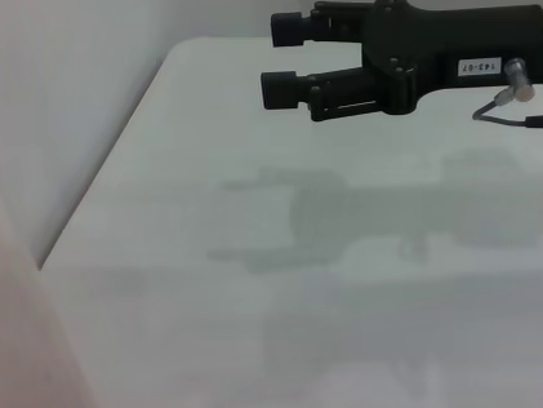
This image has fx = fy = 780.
### From the camera's point of view, is the spot at pixel (x=312, y=111) more than 52 centimetres away? Return a boolean.
false

### From the camera's point of view, is the spot at pixel (x=396, y=225) more than 40 centimetres away? Return a boolean.
true

### From the camera's point of view, is the spot at pixel (x=18, y=110) more than 20 centimetres away? Return a boolean.
true

### From the camera's point of view, is the spot at pixel (x=96, y=141) more than 20 centimetres away? Return a boolean.
true

### From the camera's point of view, is the spot at pixel (x=337, y=378) more than 58 centimetres away? Return a boolean.
false

